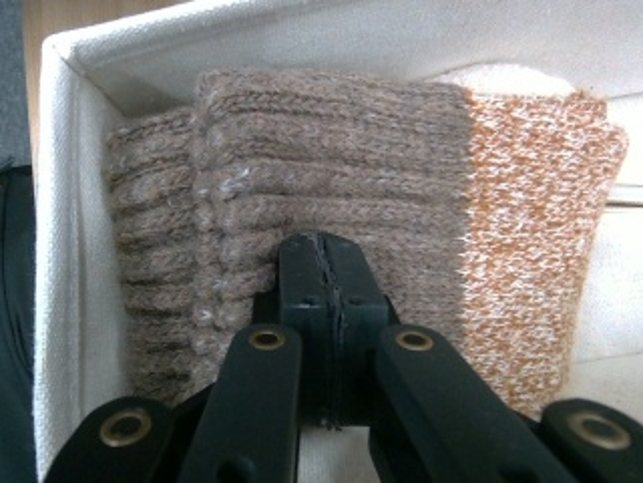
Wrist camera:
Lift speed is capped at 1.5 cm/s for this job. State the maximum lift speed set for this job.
The maximum lift speed is 1.5 cm/s.
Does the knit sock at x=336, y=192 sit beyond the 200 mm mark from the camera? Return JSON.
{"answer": false}
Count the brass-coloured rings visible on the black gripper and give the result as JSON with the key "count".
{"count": 4}
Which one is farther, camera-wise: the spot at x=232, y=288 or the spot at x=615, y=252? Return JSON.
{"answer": "spot at x=615, y=252"}
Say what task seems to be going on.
The gripper seems to be picking up or placing a knitted item in a white fabric bin.
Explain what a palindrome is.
A palindrome is a word or phrase that reads the same forwards and backwards, such as "level".
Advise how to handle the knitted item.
Grip it gently but securely through a thick fold so the yarn doesn't snag or stretch.
